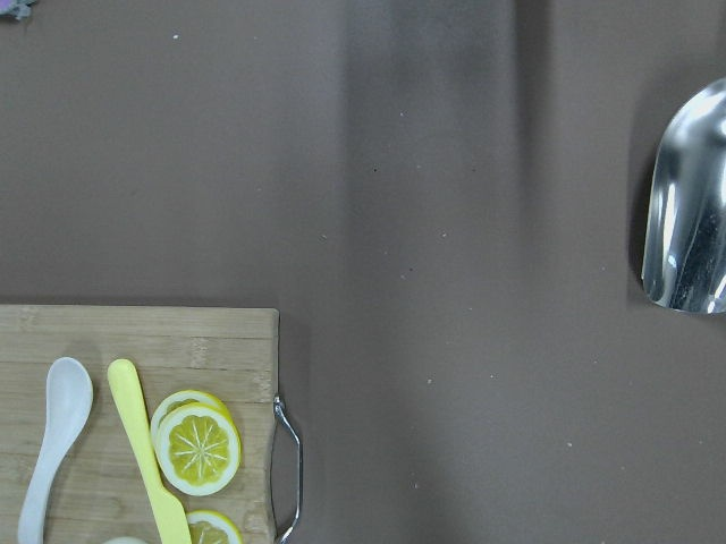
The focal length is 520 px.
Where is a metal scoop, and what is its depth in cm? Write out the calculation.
Location: (684, 261)
Edges: (684, 105), (684, 309)
Size in the image = 309 − 105 = 204 px
Physical size ≈ 13.0 cm
Distance from the camera = focal length × physical size / size in the image = 520 × 13.0 / 204 = 33.1 cm
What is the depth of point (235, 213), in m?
0.388
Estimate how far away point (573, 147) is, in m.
0.362
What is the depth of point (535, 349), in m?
0.362
